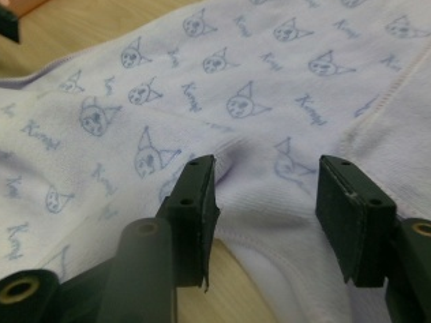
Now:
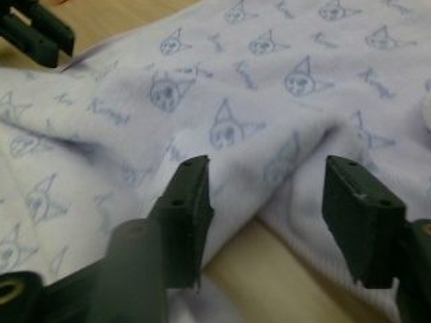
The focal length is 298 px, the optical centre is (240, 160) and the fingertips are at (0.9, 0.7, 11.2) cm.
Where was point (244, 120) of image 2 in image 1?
[162, 148]
